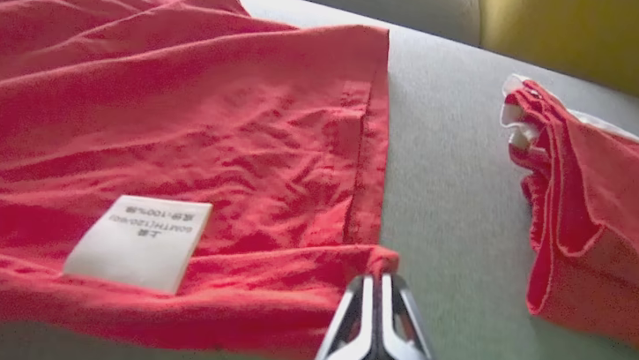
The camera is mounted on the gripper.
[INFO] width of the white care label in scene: 4.3 cm
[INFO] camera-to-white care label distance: 17.1 cm
